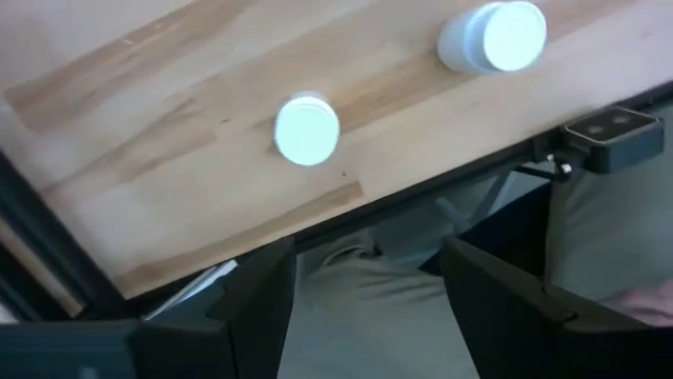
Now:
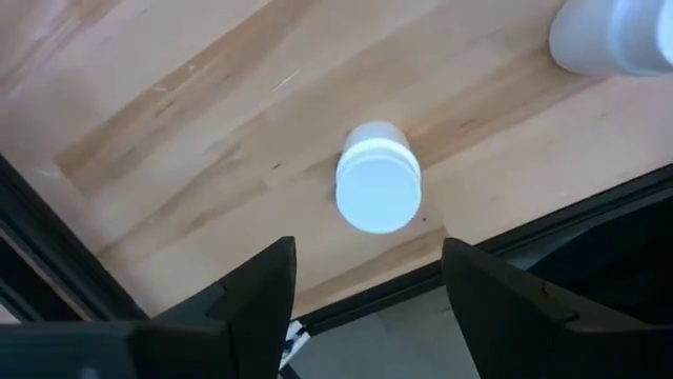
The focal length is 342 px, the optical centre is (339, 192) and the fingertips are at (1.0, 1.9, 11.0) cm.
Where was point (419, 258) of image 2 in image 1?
[339, 206]
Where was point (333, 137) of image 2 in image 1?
[274, 101]
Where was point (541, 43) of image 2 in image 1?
[432, 47]
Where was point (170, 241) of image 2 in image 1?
[120, 182]
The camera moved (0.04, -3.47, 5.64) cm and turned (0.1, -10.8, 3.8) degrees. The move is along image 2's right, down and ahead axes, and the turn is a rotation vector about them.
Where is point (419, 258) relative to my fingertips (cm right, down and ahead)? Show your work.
In image 1: (339, 206)
Lens distortion: small
Corrected for the turn = (339, 206) rotated by (-0.1, 10.8, -3.8) degrees = (405, 205)
Shift in y = 205 - 258 = -53 px
Pixels from centre = 205 - 192 = 13 px
Depth = (focal length × move down - pixels from centre × move ahead) / shift = (342 × (-3.47) - 13 × 5.64) / (-53) = (-1186.74 - 73.32) / (-53) = -1260.06 / (-53) = 23.8 cm
Right of the camera = (x - centre x) × depth / focal length = (419 - 339) × 23.8 / 342 = 5.6 cm
Down from the camera = (y - centre y) × depth / focal length = (258 - 192) × 23.8 / 342 = 4.6 cm
Offset = (right, down, depth) - fingertips = (5.6, 4.6, 23.8) - (1.0, 1.9, 11.0) = (4.6, 2.7, 12.8) cm
Is that point where the fingertips would close? no
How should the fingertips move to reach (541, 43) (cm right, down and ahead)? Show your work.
In image 1: (432, 47)
Lens distortion: small
Corrected for the turn = (432, 47) rotated by (-0.1, 10.8, -3.8) degrees = (495, 29)
Shift in x = 495 - 541 = -46 px
Pixels from centre = 495 - 339 = 156 px
Depth = (focal length × move right - pixels from centre × move ahead) / shift = (342 × 0.04 - 156 × 5.64) / (-46) = (13.68 - 879.84) / (-46) = -866.16 / (-46) = 18.8 cm
Right of the camera = (x - centre x) × depth / focal length = (541 - 339) × 18.8 / 342 = 11.1 cm
Down from the camera = (y - centre y) × depth / focal length = (43 - 192) × 18.8 / 342 = -8.2 cm
Offset = (right, down, depth) - fingertips = (11.1, -8.2, 18.8) - (1.0, 1.9, 11.0) = (10.1, -10.1, 7.8) cm
Is that point where the fingertips would close? no
